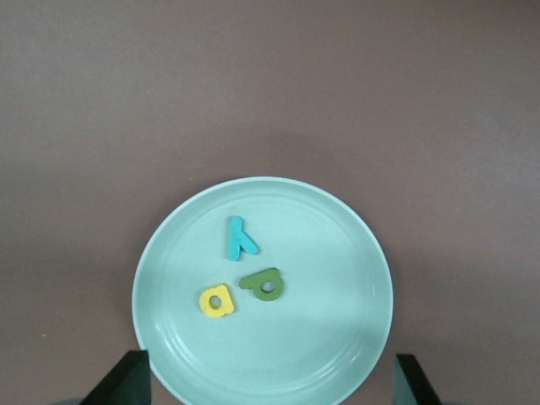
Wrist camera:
remaining stroke from the jaw tips to the blue plate near <270, 364> (cm)	16.9
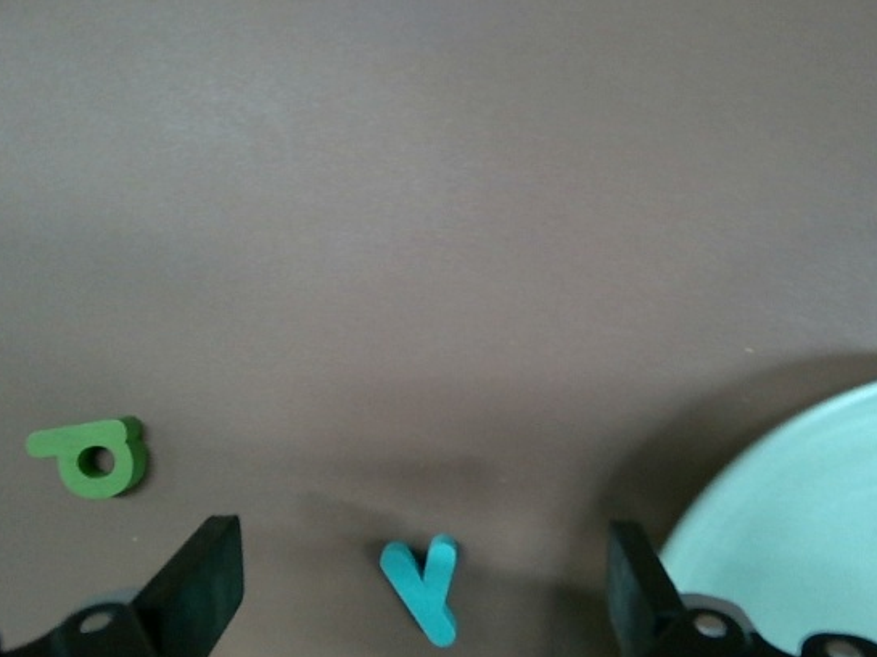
remaining stroke from the jaw tips to the blue plate near <840, 527> (cm)	2.3
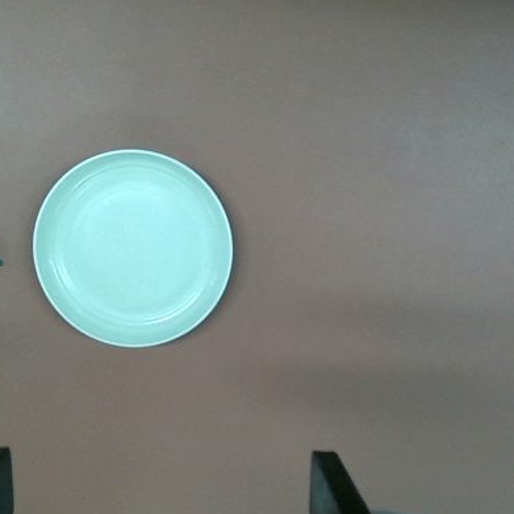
remaining stroke from the jaw tips to the blue plate near <133, 247> (cm)	37.1
